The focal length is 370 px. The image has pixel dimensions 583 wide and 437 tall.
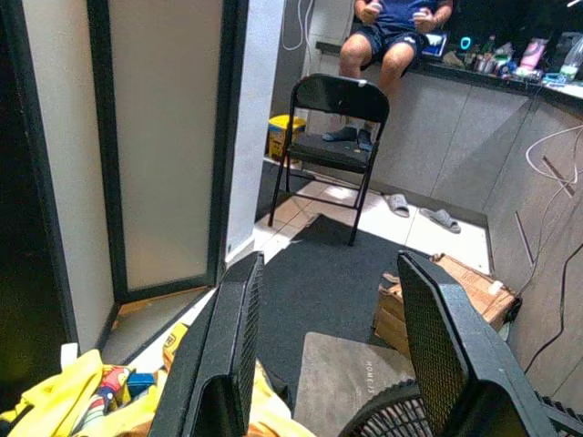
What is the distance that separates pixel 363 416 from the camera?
39.5cm

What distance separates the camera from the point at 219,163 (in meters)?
1.07

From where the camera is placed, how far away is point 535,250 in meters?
1.15

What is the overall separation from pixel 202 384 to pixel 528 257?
1.36 m

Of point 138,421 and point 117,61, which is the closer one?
point 138,421

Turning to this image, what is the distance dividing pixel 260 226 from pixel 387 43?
3.397 ft

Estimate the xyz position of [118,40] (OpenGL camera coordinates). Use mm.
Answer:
(-373, 373, -779)

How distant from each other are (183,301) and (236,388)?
3.903 feet

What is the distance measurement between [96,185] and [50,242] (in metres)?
0.50

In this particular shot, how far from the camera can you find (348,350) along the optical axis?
3.555 feet

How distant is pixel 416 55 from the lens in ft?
5.56

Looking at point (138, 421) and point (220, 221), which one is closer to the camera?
point (138, 421)

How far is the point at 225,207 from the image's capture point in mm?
1140

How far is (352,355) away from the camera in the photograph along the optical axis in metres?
1.07

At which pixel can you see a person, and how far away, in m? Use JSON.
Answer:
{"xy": [388, 26], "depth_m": 1.711}

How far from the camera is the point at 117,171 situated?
0.91 metres

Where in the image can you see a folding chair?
(330, 117)

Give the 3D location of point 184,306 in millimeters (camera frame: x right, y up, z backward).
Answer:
(-346, -290, -1163)
